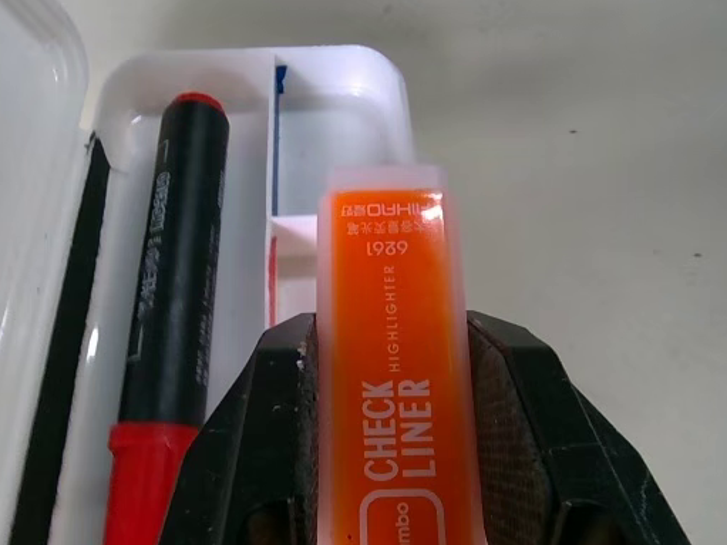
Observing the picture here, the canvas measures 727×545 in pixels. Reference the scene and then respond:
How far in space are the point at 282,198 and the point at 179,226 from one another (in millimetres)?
35

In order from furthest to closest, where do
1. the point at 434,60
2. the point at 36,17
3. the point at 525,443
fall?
the point at 434,60 → the point at 36,17 → the point at 525,443

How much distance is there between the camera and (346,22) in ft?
0.666

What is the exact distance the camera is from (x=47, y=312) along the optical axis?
0.129 m

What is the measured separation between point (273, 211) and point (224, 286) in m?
0.024

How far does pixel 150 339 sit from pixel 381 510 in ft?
0.218

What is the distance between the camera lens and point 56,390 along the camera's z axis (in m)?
0.120

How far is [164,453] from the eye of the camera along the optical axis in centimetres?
10.6

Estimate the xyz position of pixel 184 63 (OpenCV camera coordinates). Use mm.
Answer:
(-54, -63, 167)

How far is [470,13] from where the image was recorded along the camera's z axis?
210mm

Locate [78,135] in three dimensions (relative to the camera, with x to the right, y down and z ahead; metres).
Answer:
(-0.079, -0.038, 0.152)

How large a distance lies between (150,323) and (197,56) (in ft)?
0.284

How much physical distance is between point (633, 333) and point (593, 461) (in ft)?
0.310

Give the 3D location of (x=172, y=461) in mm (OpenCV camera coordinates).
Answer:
(-37, 37, 106)

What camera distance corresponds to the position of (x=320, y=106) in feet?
0.586

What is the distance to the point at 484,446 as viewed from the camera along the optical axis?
8.4 cm

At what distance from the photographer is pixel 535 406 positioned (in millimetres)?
69

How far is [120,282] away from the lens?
5.68 inches

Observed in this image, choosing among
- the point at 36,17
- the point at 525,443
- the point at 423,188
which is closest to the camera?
the point at 525,443

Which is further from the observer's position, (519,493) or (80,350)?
(80,350)

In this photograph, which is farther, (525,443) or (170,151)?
(170,151)

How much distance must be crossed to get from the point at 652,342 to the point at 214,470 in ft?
0.404
